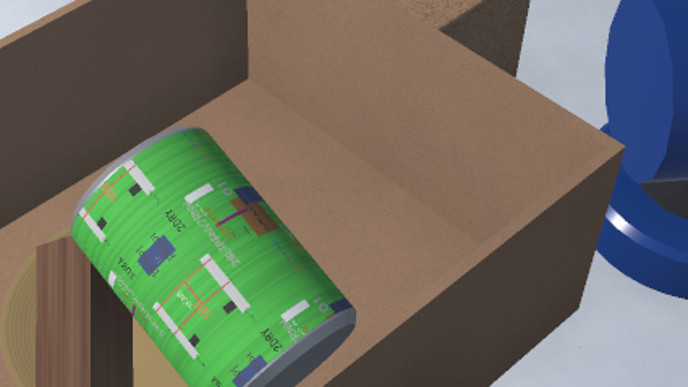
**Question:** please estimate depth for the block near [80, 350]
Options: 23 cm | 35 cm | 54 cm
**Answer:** 54 cm

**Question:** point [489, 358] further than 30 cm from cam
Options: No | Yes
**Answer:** Yes

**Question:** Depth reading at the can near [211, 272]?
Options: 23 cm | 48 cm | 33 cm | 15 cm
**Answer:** 48 cm

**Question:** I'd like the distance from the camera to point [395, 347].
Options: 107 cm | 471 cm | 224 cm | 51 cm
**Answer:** 51 cm

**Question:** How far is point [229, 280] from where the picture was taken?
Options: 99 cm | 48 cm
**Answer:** 48 cm

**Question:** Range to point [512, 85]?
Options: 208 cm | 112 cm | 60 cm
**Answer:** 60 cm

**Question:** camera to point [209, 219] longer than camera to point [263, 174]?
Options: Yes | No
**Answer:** No

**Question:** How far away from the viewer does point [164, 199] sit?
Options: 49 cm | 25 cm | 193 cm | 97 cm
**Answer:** 49 cm

